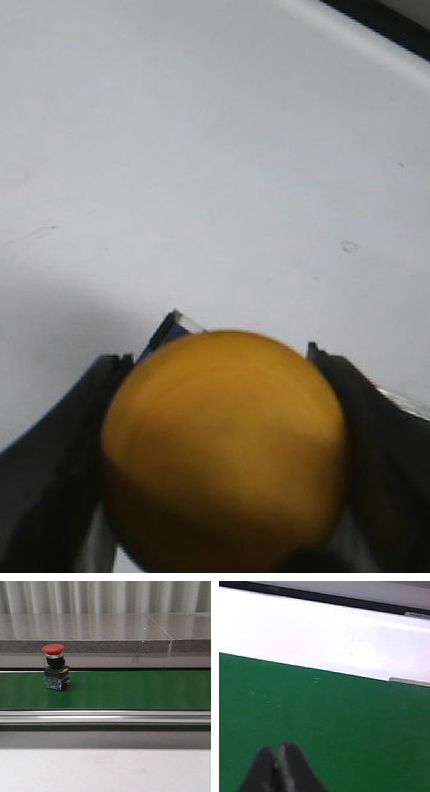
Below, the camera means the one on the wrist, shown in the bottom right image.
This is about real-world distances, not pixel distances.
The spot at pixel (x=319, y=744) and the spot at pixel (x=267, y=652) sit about 18.0cm from each other.
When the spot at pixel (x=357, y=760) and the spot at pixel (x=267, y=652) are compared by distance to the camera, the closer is the spot at pixel (x=357, y=760).
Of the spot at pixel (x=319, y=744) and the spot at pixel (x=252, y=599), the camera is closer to the spot at pixel (x=319, y=744).
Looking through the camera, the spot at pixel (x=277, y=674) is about 38.3cm away.
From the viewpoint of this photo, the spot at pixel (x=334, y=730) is 35.5cm away.
